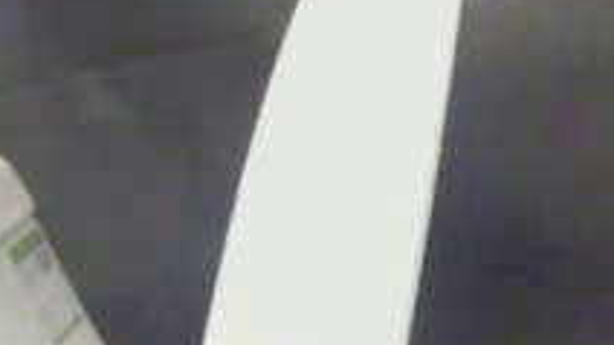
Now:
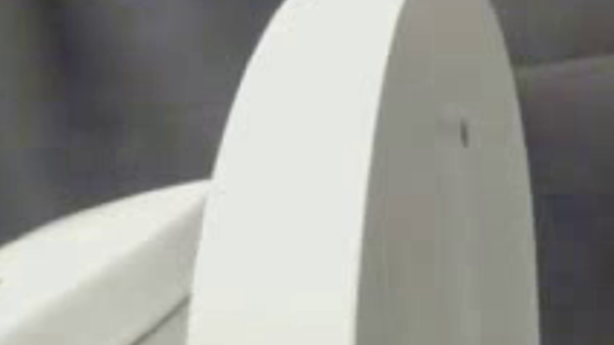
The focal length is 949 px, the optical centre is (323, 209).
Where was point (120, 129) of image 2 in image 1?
out of view
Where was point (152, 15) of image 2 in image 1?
out of view
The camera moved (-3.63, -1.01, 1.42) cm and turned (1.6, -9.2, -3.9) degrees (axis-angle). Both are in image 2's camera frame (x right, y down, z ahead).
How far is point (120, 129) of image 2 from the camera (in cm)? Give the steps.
Match in image 1: out of view, so can't triangulate
Estimated depth ≈ 71.9 cm
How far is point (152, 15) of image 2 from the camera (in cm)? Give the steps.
Match in image 1: out of view, so can't triangulate
Estimated depth ≈ 68.8 cm
